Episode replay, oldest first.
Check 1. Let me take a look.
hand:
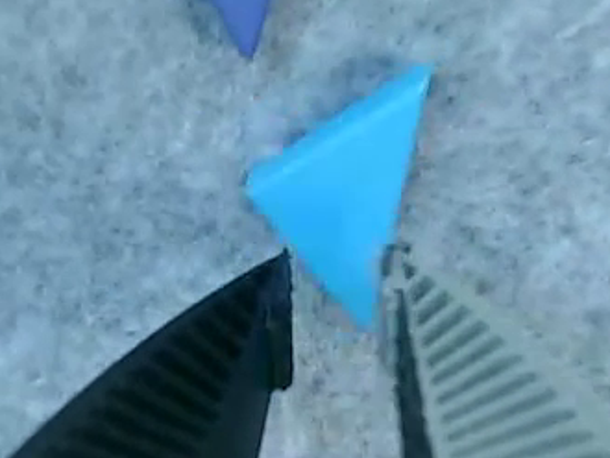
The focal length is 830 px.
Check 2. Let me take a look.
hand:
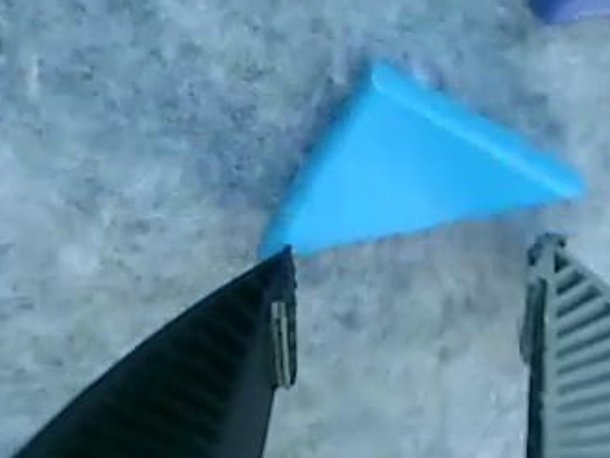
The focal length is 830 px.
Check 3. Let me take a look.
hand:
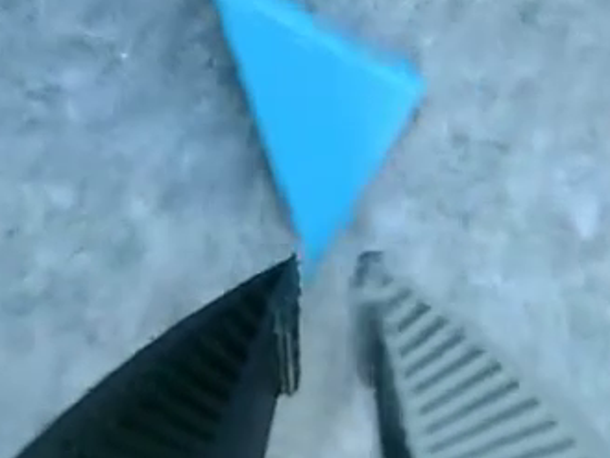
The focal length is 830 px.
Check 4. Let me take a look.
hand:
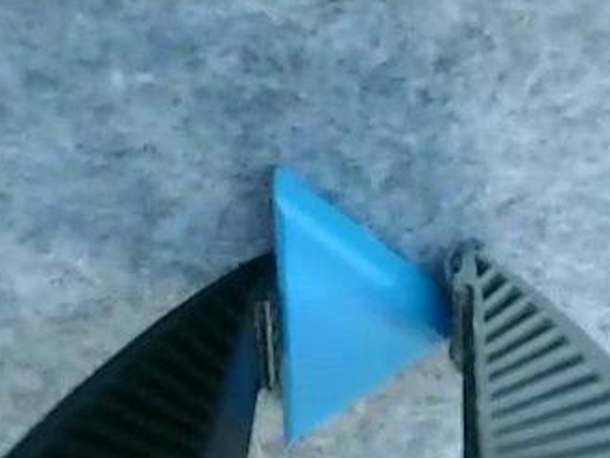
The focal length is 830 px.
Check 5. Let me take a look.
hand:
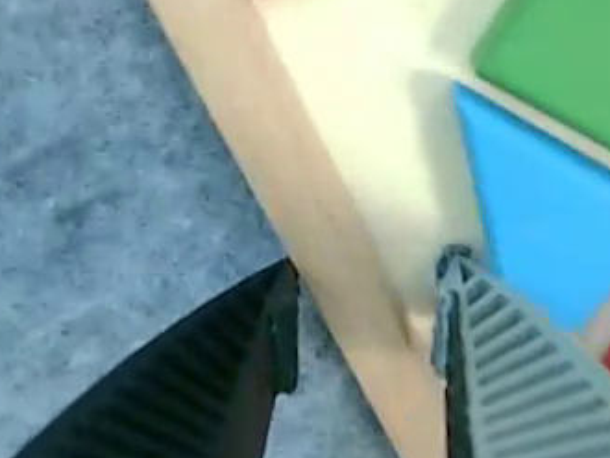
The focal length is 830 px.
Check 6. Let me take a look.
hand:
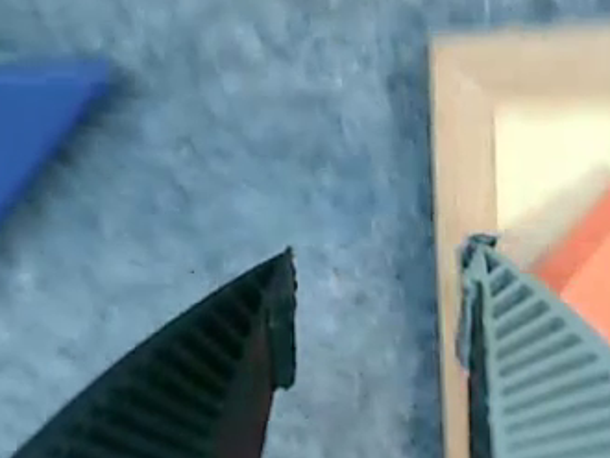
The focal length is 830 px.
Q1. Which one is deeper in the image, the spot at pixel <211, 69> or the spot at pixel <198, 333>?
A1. spot at pixel <211, 69>

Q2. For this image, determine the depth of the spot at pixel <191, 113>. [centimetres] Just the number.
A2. 14.1

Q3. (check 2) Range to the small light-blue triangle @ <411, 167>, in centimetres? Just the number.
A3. 11.3

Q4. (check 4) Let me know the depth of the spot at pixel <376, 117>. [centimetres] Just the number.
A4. 9.6

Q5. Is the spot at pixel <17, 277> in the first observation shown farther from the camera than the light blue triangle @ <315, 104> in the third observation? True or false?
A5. true

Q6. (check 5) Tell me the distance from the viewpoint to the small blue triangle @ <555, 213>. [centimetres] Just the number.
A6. 11.2

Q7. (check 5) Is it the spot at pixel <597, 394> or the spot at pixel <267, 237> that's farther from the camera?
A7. spot at pixel <267, 237>

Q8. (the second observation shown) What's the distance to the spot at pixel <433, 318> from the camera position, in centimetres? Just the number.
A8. 13.6

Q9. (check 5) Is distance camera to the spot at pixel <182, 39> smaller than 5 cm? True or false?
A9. false

